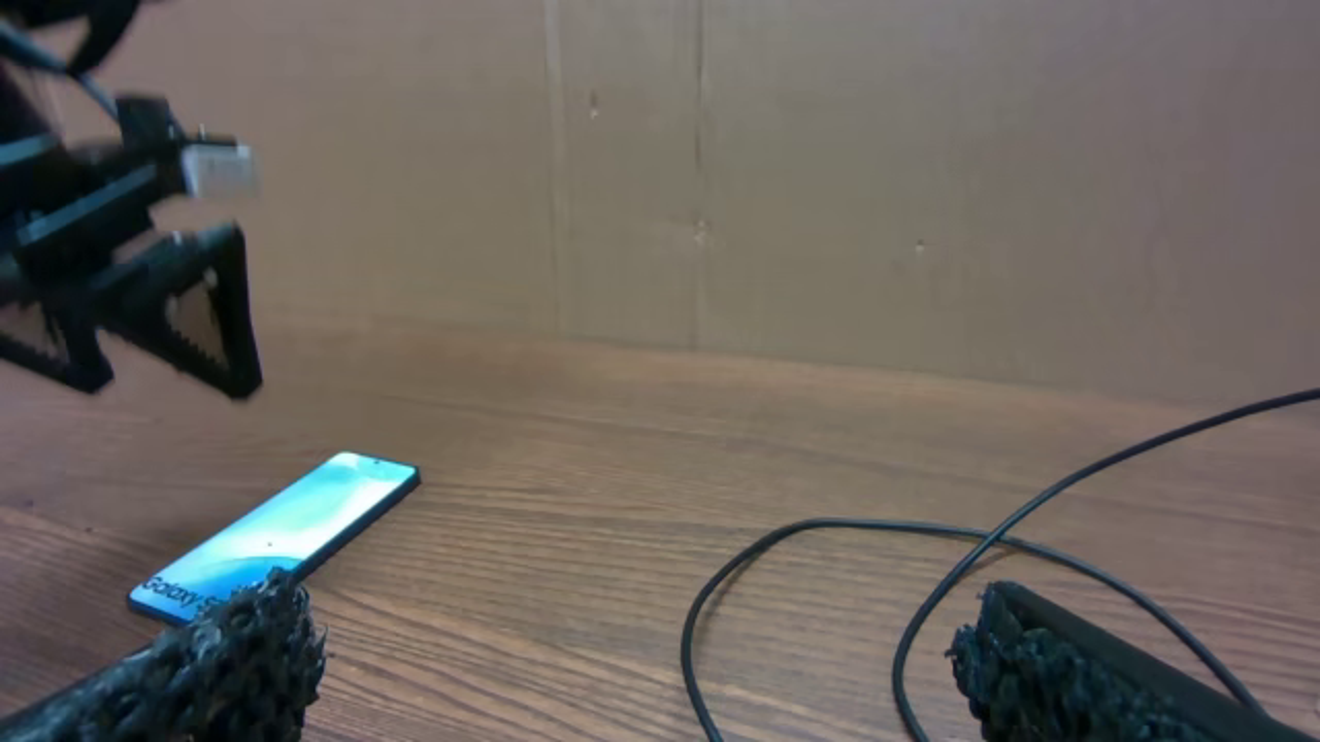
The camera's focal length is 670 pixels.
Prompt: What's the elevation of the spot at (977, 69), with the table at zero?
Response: 24.9 centimetres

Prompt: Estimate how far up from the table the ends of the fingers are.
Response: 19.1 centimetres

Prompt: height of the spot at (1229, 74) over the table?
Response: 24.3 centimetres

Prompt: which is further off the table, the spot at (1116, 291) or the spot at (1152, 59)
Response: The spot at (1152, 59)

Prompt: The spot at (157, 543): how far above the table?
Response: 0.0 centimetres

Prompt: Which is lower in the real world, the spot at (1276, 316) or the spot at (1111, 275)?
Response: The spot at (1276, 316)

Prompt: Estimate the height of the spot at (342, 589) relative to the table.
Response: 0.0 centimetres

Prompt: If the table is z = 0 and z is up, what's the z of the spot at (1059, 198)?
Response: 15.6 centimetres

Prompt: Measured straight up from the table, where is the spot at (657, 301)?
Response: 4.5 centimetres

